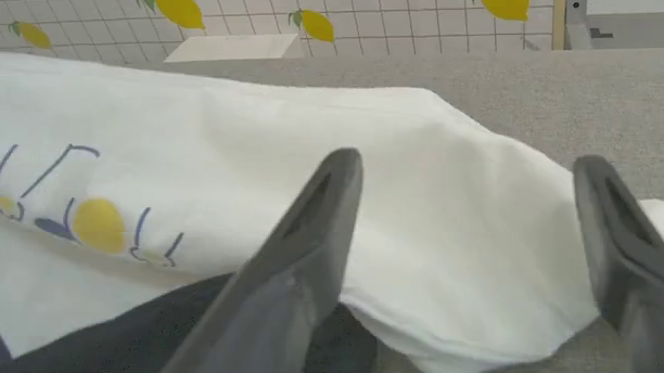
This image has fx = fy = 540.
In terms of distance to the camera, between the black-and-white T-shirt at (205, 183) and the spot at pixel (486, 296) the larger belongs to the black-and-white T-shirt at (205, 183).
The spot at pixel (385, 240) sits 215 millimeters from the camera.
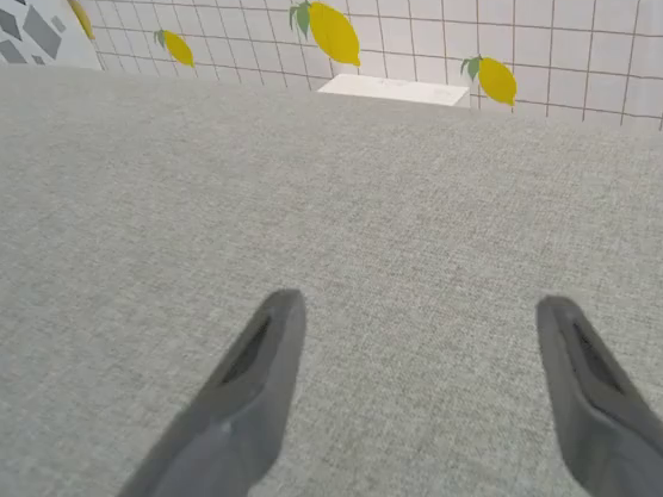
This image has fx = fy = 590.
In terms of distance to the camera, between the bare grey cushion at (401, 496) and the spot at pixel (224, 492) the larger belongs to the bare grey cushion at (401, 496).
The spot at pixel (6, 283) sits 220 millimeters from the camera.
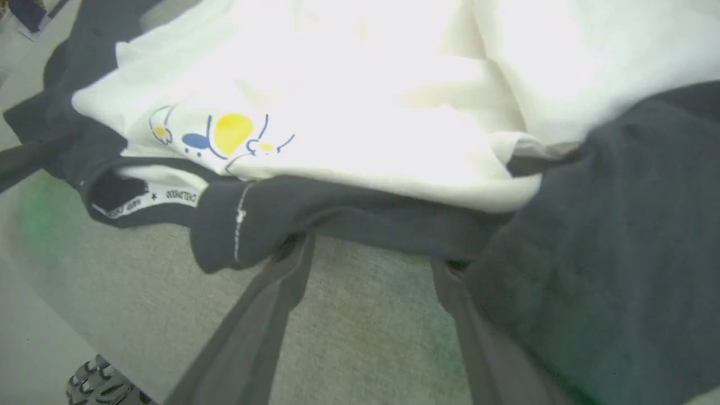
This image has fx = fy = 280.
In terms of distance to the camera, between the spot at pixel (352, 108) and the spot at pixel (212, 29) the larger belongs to the spot at pixel (212, 29).
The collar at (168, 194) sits 169 millimeters from the camera.
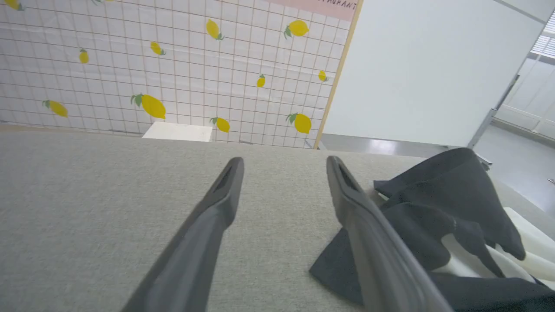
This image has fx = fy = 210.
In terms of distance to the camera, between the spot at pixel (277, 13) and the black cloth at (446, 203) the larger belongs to the spot at pixel (277, 13).
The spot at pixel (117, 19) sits 660 millimeters from the camera.
